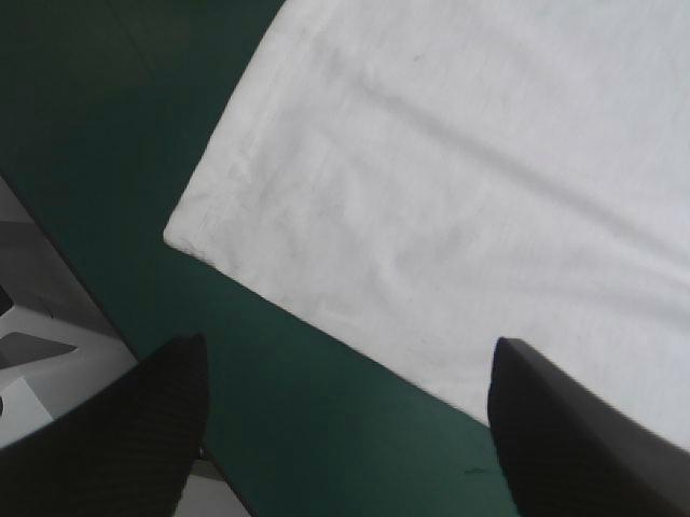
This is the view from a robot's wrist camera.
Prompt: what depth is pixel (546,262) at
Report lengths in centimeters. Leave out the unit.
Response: 25.1

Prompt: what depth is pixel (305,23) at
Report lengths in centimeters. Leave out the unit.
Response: 25.5

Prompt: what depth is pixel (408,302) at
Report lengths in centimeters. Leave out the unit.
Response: 25.5

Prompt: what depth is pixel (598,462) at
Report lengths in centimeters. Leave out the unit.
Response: 7.5

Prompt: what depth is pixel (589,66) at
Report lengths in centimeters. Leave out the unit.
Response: 24.8

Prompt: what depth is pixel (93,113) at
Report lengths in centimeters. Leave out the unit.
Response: 26.4

